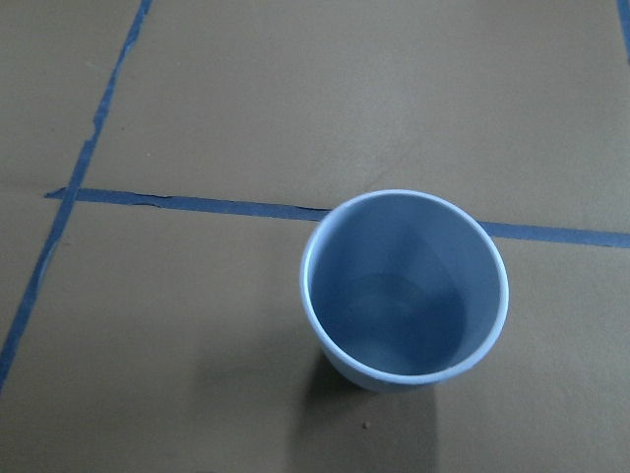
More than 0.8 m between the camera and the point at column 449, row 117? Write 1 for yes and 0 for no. 0
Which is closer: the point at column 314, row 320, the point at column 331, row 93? Out of the point at column 314, row 320 and the point at column 331, row 93, closest to the camera is the point at column 314, row 320.
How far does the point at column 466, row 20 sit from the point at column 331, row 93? The point at column 331, row 93 and the point at column 466, row 20 are 0.131 m apart.
